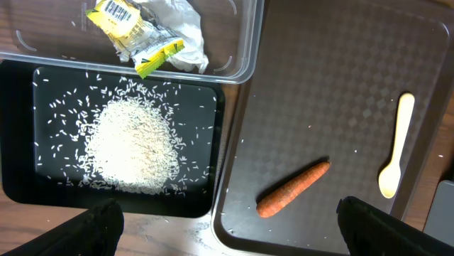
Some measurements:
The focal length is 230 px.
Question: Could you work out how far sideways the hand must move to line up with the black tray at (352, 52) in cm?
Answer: 17.7cm to the right

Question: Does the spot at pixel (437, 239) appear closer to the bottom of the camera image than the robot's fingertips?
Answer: Yes

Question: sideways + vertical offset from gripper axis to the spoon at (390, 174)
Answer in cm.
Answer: 25.3cm to the right / 14.9cm down

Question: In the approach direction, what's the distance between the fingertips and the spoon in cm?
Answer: 21.8cm

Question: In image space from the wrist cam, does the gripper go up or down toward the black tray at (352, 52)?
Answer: Up

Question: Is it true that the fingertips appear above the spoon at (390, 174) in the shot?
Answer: No

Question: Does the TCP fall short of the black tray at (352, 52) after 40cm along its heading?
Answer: No

